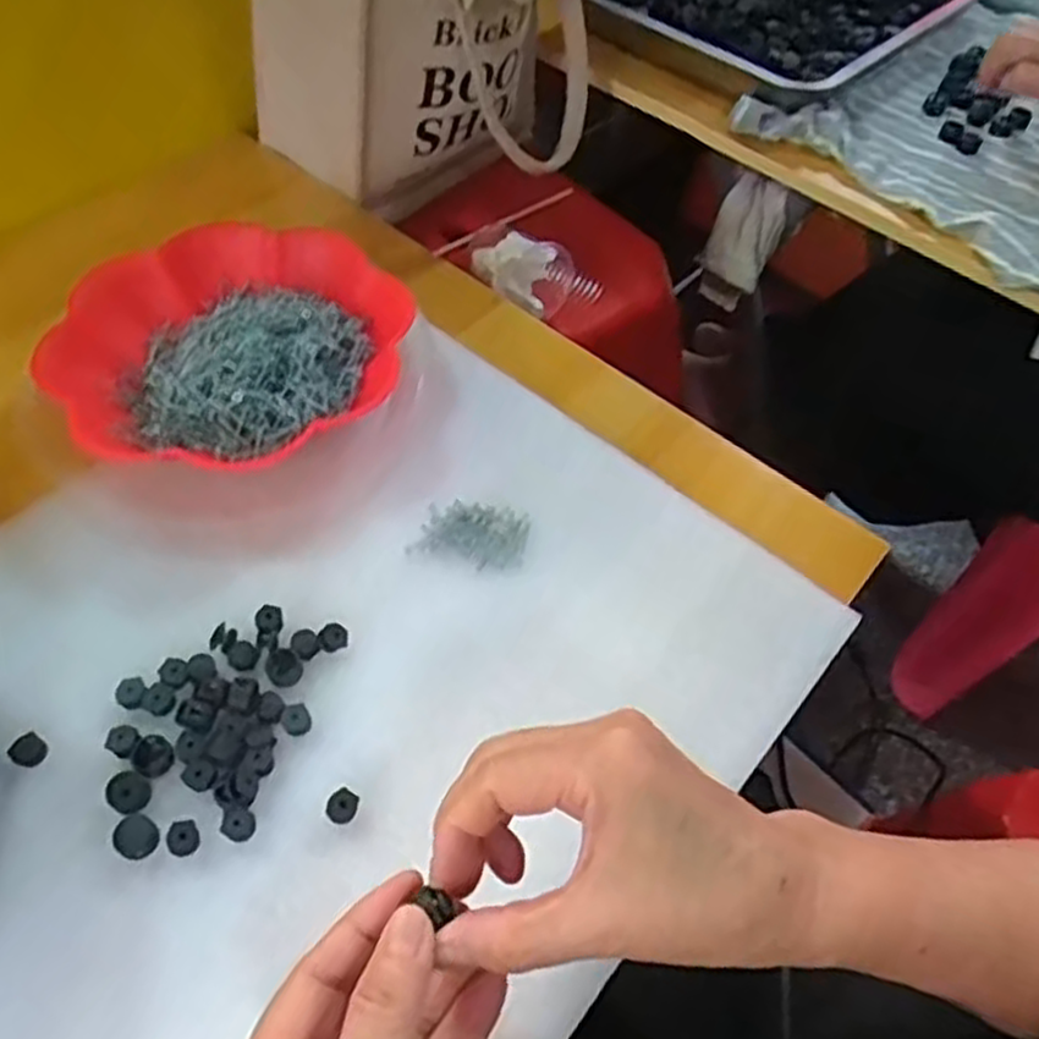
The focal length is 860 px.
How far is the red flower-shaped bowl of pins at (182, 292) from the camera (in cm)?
52.9
